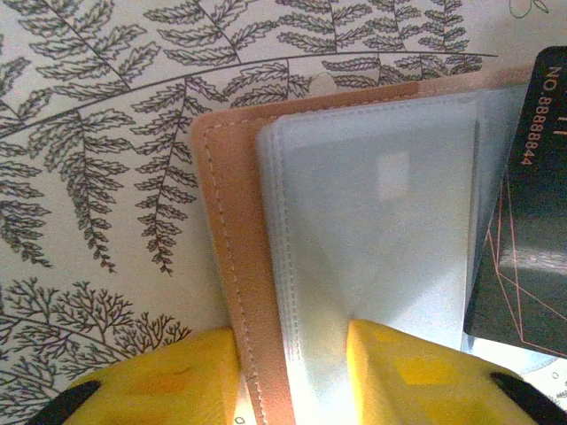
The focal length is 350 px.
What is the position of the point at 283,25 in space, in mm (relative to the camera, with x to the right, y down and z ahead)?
(-1, -44, 80)

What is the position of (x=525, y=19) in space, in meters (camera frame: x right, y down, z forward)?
(0.071, -0.058, 0.102)

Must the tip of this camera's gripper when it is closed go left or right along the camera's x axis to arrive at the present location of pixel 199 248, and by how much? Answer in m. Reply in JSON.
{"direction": "left", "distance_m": 0.023}

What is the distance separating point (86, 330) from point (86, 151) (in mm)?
42

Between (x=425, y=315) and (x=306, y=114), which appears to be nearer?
(x=306, y=114)

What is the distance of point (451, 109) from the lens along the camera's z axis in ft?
0.280

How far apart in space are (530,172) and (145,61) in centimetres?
10.0

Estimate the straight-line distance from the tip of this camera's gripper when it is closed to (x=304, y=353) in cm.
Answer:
0.5

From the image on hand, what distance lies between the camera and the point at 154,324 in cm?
8.5

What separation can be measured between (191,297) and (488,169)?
3.39 inches

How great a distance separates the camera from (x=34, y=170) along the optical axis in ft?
0.231

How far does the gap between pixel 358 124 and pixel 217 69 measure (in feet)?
0.113

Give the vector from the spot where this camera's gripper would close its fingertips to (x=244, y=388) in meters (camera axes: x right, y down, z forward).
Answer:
(-0.014, 0.014, 0.002)

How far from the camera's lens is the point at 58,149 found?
0.071 metres

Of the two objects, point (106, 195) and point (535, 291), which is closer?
point (106, 195)

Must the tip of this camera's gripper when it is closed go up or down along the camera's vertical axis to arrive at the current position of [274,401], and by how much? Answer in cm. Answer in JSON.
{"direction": "down", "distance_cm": 1.8}

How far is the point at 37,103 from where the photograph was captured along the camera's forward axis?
2.69 inches

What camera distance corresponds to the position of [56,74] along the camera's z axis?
0.068 metres

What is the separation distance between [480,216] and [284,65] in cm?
6.8

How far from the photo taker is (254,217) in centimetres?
8.1

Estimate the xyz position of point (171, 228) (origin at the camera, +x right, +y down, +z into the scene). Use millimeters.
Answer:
(-27, 4, 82)

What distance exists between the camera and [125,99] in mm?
73

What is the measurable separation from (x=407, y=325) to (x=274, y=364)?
0.040 meters

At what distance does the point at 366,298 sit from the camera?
0.093 meters

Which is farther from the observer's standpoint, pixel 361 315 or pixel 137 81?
pixel 361 315
